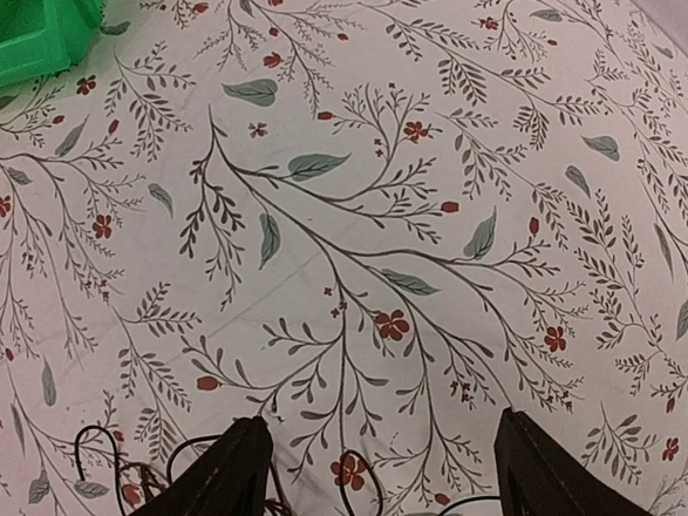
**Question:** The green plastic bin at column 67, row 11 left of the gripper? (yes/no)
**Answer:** Yes.

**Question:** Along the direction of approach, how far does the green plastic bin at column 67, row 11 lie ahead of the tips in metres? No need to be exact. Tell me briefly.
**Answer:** Approx. 0.15 m.

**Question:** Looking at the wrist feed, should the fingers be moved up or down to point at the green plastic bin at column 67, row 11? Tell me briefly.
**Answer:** In the picture, up.

